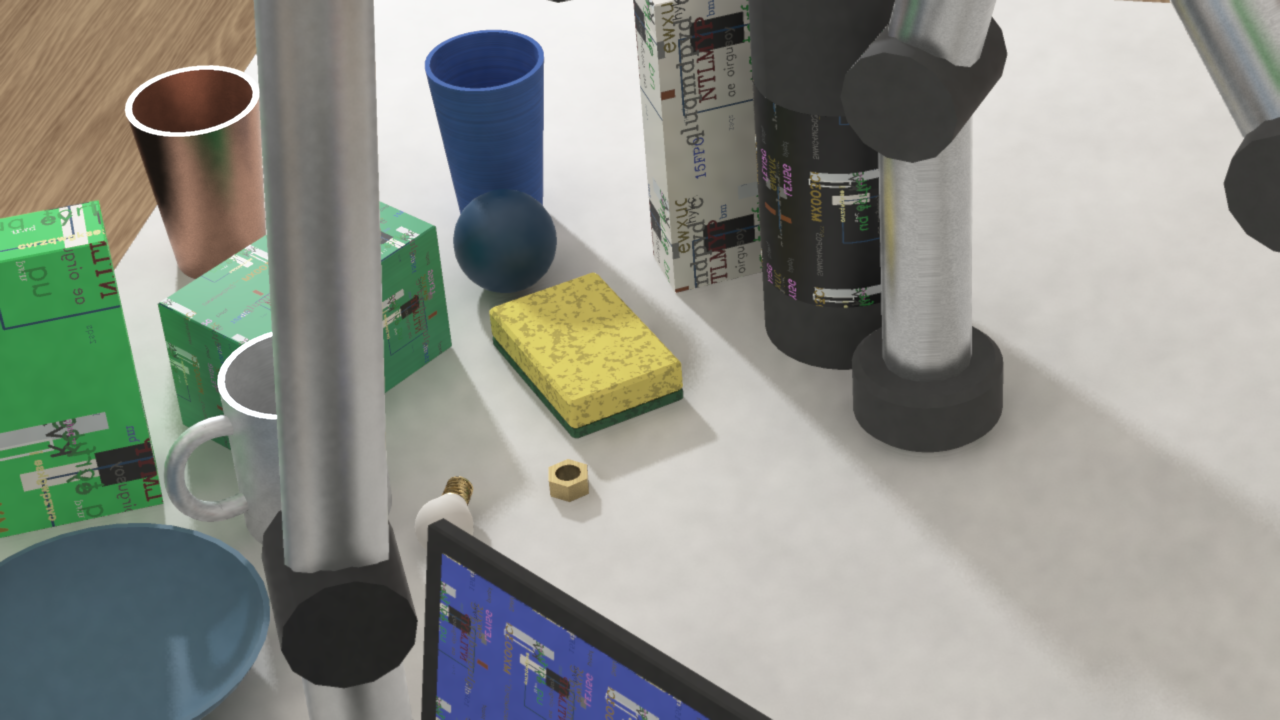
Estimate depth: the sponge at x=586, y=355. I need it in feet. Return JSON.
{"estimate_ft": 4.7}
Looking at this photo, is the point at x=148, y=209 or the cup at x=202, y=161 farther from where the picture was taken? Return JSON.
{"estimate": "point at x=148, y=209"}
Can you tell if the point at x=35, y=704 is more than 6 ft away from the camera? Return JSON.
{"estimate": false}
What's the as-the-crow-flies distance from the cup at x=202, y=161 to the nut at x=564, y=483, in feet? Return JSON.
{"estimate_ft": 0.9}
Any idea how far the sponge at x=586, y=355 is from the point at x=328, y=109, in feet? Return JSON.
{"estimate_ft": 1.6}
Is the point at x=275, y=92 or the point at x=206, y=362 the nearer one? Return JSON.
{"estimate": "point at x=275, y=92"}
What's the distance to the ball at x=505, y=241 from the camera position, in feet? Return JSON.
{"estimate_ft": 4.9}
